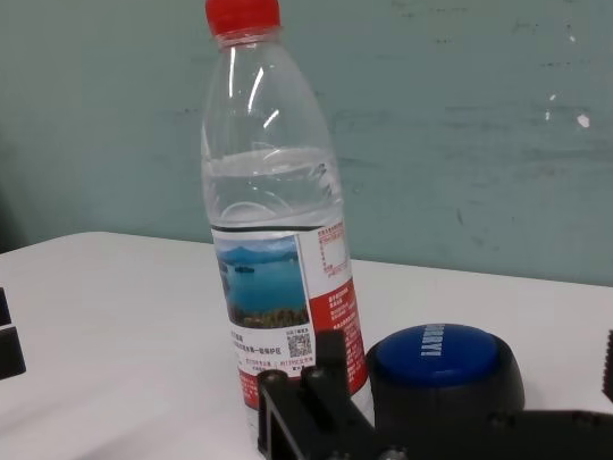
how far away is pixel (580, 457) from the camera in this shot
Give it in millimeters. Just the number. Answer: 109
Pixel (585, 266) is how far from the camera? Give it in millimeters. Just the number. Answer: 527
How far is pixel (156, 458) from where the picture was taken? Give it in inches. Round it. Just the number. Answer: 14
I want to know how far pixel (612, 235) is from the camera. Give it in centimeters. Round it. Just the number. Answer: 51
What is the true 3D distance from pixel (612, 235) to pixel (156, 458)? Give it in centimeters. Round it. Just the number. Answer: 36
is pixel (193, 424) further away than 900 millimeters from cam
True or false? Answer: False.
